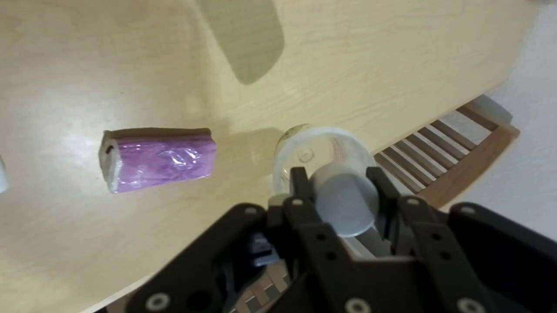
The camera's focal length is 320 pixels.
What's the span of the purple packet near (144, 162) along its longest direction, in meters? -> 0.119m.
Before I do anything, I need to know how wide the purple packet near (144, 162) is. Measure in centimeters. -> 5.3cm.
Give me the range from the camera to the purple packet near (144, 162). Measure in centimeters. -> 33.3cm.
